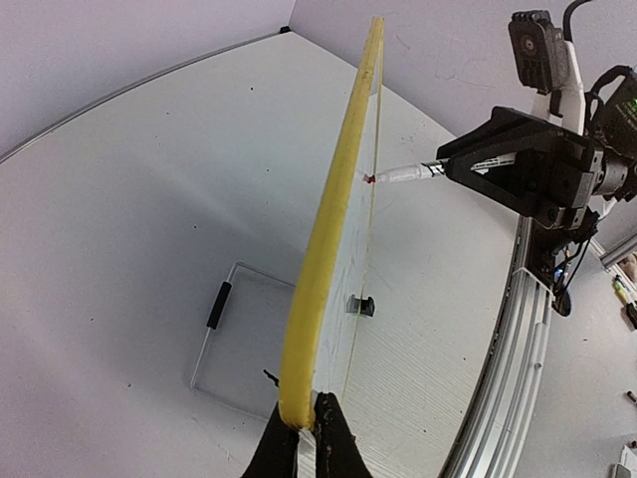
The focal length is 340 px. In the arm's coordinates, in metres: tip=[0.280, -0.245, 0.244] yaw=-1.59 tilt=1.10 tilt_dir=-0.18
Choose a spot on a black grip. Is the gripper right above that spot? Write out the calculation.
Black grip: at (220, 303)
Going straight down, the gripper lands at: (237, 430)
Offset right in the image ≈ -0.030 m
Offset up in the image ≈ 0.131 m
Image right, in the arm's axes = (cos(yaw), sin(yaw)) = (cos(-1.59), sin(-1.59)) = (-0.019, -1.000)
Image up, in the arm's axes = (-sin(yaw), cos(yaw)) = (1.000, -0.019)
Move = offset right × image right + offset up × image up = -0.030 × (-0.019, -1.000) + 0.131 × (1.000, -0.019) = (0.132, 0.028) m
New position = tip + move = (0.280, -0.245) + (0.132, 0.028) = (0.412, -0.217) m
Length of the move = √(0.132² + 0.028²) = 0.135 m
Lined up (within 0.02 m)? 0.135 ≥ 0.02, so no
